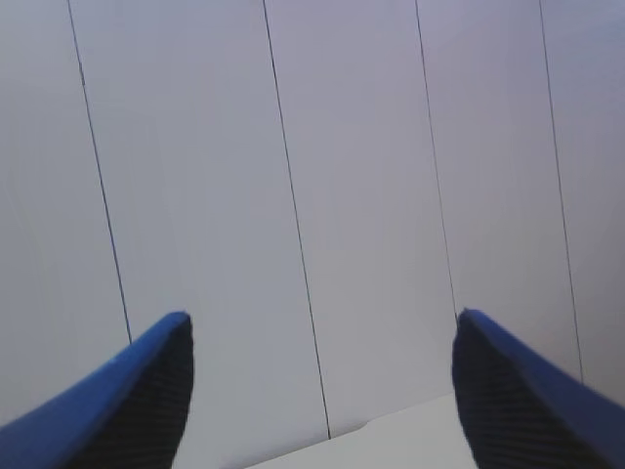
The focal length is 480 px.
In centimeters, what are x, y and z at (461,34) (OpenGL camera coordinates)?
(38.2, 47.6, -124.8)

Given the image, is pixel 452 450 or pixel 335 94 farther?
pixel 335 94

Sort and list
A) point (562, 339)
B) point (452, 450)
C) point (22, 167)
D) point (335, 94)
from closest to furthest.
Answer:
1. point (22, 167)
2. point (452, 450)
3. point (335, 94)
4. point (562, 339)

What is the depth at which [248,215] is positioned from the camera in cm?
107.9

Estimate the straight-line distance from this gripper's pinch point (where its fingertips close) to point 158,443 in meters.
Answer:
0.042

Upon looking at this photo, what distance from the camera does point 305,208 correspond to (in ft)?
3.695

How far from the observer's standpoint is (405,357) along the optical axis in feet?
4.067

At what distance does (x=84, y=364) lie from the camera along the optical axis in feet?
3.207

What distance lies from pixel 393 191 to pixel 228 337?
20.93 inches

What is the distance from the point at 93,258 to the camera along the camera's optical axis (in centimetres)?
97.1

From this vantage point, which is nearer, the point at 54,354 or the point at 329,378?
the point at 54,354

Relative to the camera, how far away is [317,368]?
115.9cm

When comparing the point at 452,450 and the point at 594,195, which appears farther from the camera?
the point at 594,195

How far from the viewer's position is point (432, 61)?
1223mm

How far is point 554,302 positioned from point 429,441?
0.602 meters

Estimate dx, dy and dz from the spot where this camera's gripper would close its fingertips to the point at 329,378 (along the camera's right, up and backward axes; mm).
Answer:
(38, -355, -1049)

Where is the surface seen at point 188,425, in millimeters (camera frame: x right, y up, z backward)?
(-272, -451, -1059)

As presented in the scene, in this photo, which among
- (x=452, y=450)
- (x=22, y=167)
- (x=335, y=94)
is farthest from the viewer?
(x=335, y=94)

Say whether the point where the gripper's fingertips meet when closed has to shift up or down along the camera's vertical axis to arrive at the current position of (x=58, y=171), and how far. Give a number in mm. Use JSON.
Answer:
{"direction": "up", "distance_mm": 124}

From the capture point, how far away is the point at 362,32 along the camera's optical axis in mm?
1151

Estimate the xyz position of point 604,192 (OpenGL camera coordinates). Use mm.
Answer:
(868, 78, -1442)

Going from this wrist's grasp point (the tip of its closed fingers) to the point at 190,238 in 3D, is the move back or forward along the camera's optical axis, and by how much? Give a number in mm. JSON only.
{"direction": "forward", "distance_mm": 916}

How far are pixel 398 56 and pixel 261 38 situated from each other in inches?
13.75

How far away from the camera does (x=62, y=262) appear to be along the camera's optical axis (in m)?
0.953

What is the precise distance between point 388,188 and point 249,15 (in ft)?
1.682

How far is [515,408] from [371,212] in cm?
110.7

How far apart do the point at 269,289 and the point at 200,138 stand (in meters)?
0.371
